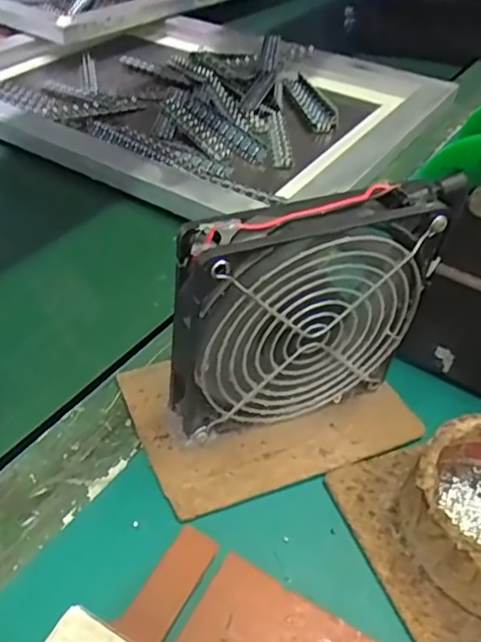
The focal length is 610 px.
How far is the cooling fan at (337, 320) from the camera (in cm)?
29.4
